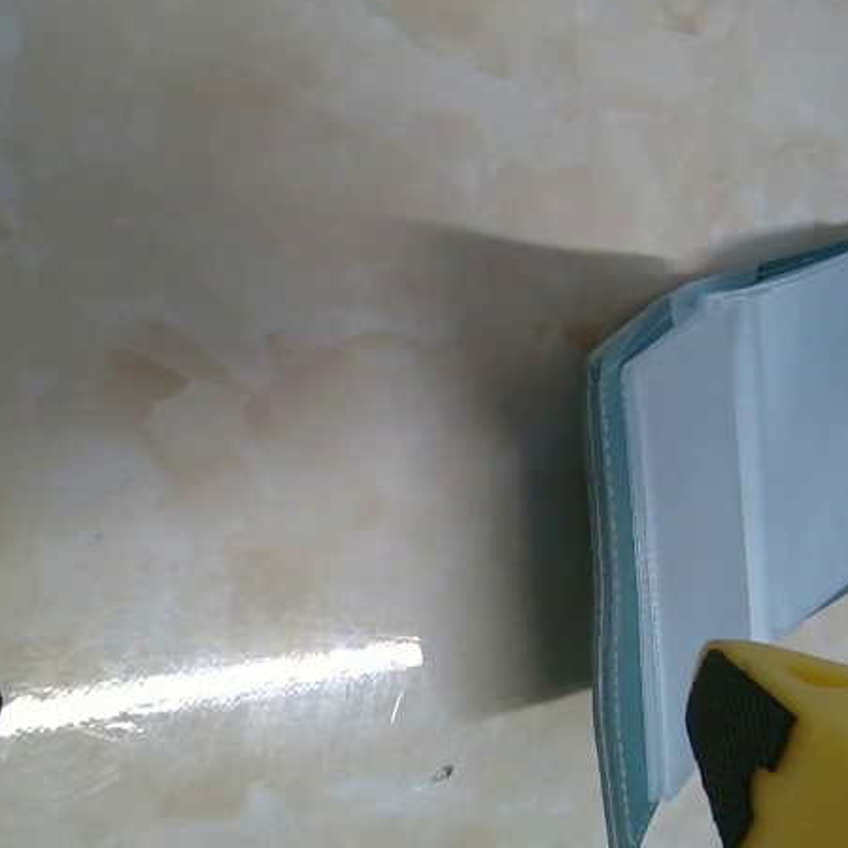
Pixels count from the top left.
I need the approach-axis distance from the fingertips to the card holder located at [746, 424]. (Unit: m)
=> 0.09
Relative to my fingertips, how far to the side is the card holder in m?
=> right: 0.10
